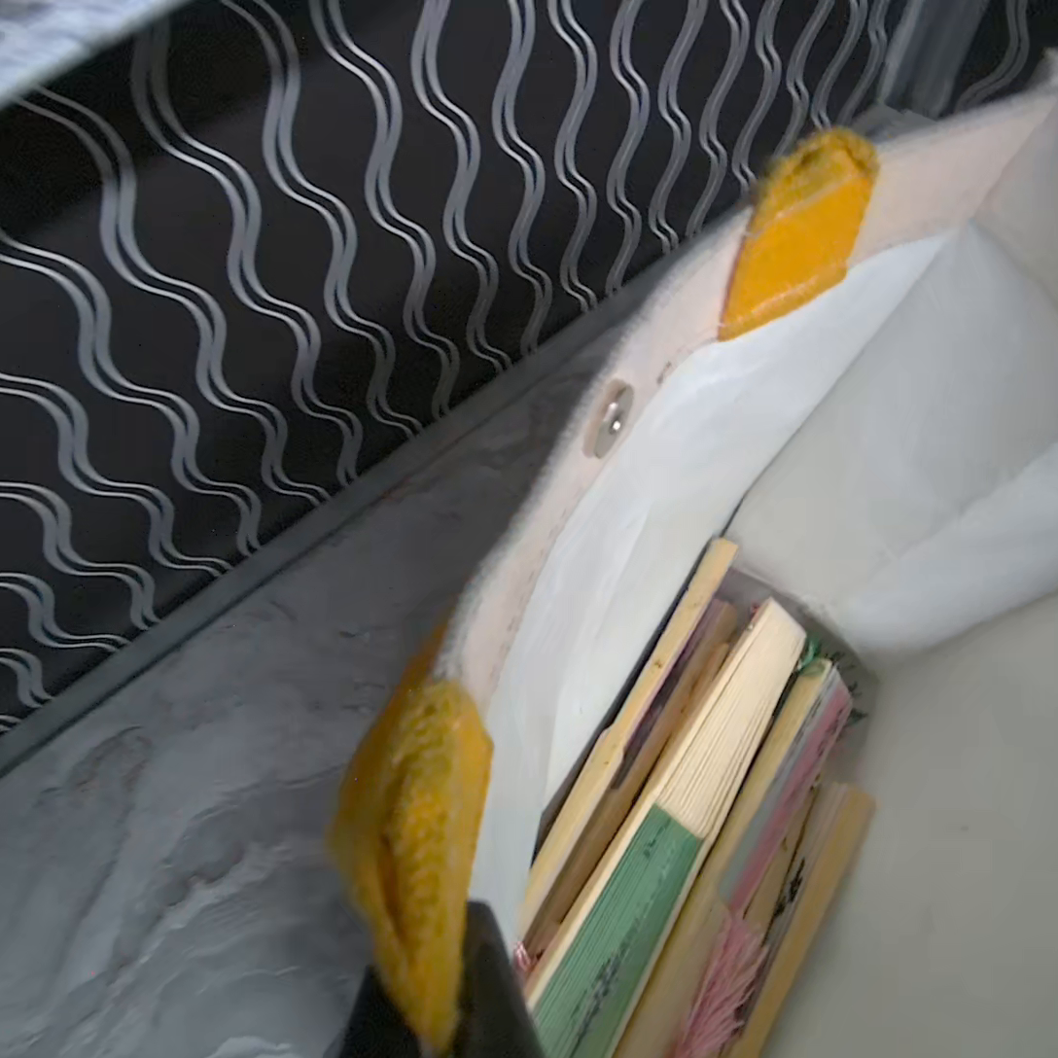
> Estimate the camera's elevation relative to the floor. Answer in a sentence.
The lens's height over the floor is 35.2 centimetres.
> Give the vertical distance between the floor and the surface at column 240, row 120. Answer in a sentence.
Relative to the floor, the height of the surface at column 240, row 120 is 19.6 centimetres.
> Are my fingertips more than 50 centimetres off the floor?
No
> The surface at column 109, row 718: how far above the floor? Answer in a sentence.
Measured up from the floor, the surface at column 109, row 718 is at 0.0 centimetres.
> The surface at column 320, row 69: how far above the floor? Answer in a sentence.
Measured up from the floor, the surface at column 320, row 69 is at 19.7 centimetres.
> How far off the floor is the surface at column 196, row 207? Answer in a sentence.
Relative to the floor, the height of the surface at column 196, row 207 is 17.7 centimetres.
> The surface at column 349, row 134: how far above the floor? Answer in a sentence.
Measured up from the floor, the surface at column 349, row 134 is at 16.8 centimetres.
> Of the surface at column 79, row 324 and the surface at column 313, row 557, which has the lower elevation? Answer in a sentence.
The one that's lower is the surface at column 313, row 557.
